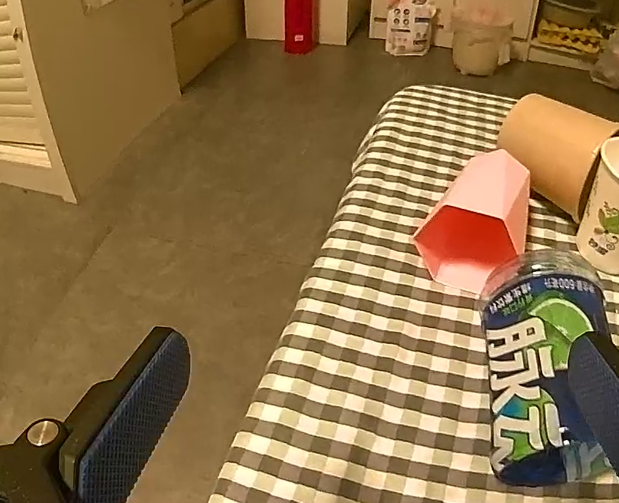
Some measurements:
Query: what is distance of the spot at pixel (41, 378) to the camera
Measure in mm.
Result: The camera is 815 mm from the spot at pixel (41, 378).
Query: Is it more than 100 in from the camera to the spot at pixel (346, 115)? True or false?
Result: false
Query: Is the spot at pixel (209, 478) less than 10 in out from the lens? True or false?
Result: false
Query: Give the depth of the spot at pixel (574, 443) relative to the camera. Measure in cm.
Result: I'd say 15.7 cm.
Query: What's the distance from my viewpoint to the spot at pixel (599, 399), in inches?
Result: That's 3.4 in.
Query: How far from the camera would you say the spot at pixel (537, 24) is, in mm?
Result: Looks like 1727 mm.
